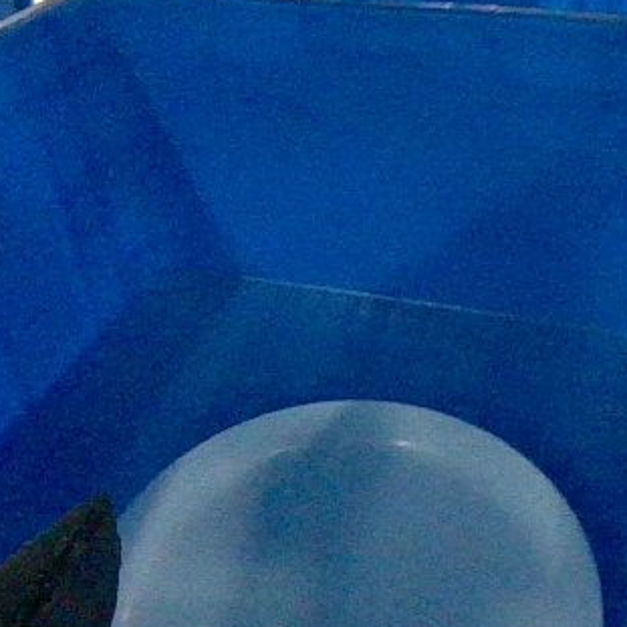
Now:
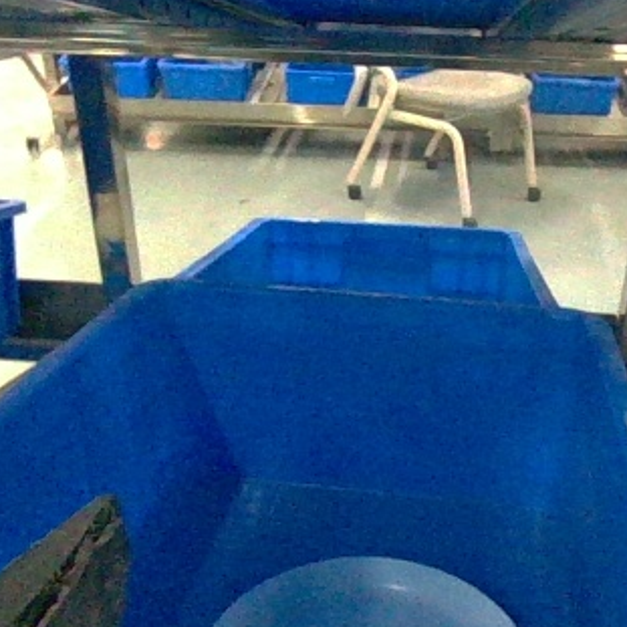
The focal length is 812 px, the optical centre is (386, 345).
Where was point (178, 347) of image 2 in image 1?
[133, 88]
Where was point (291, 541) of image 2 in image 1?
[288, 366]
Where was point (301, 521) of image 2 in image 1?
[308, 337]
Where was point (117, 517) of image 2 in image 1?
on the gripper
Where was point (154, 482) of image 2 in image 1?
[107, 278]
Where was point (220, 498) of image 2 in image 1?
[206, 302]
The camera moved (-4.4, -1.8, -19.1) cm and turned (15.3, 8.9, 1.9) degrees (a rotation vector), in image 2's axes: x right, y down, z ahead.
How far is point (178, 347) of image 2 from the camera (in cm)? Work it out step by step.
Same point in image 1: (133, 88)
Lens distortion: small
Without the rotation = (133, 88) rotated by (-15.3, -8.9, -1.9) degrees = (-3, 315)
Shift in x = -3 - 178 = -181 px
Pixels from centre = -3 - 386 = -389 px
Depth = (focal length * move right - pixels from centre * move ahead) / shift = (812 * (-4.4) - (-389) * (-19.1)) / (-181) = (-3572.8 - 7429.9) / (-181) = -11002.7 / (-181) = 60.8 cm
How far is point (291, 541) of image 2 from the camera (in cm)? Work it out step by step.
Same point in image 1: (288, 366)
Lens distortion: small
Without the rotation = (288, 366) rotated by (-15.3, -8.9, -1.9) degrees = (153, 601)
Shift in x = 153 - 291 = -138 px
Pixels from centre = 153 - 386 = -233 px
Depth = (focal length * move right - pixels from centre * move ahead) / shift = (812 * (-4.4) - (-233) * (-19.1)) / (-138) = (-3572.8 - 4450.3) / (-138) = -8023.1 / (-138) = 58.1 cm
